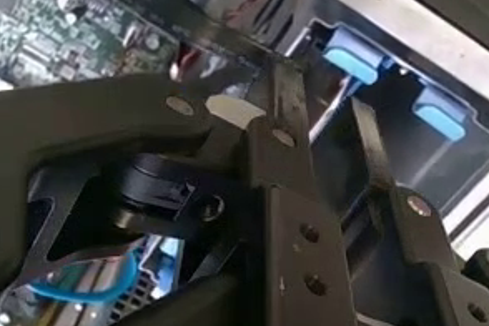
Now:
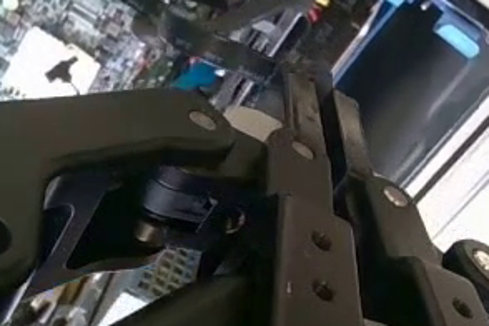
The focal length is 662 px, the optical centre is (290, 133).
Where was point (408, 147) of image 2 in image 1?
hidden
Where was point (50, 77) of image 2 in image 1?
hidden
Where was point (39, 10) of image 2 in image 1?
out of view
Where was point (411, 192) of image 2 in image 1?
hidden
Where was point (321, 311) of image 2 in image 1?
on the gripper
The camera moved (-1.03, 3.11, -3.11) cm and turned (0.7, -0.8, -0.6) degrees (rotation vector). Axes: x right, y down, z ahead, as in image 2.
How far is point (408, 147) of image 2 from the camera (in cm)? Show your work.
In image 1: hidden, so can't triangulate
Depth ≈ 27.1 cm
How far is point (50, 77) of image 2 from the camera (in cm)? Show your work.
In image 1: hidden, so can't triangulate
Depth ≈ 39.1 cm
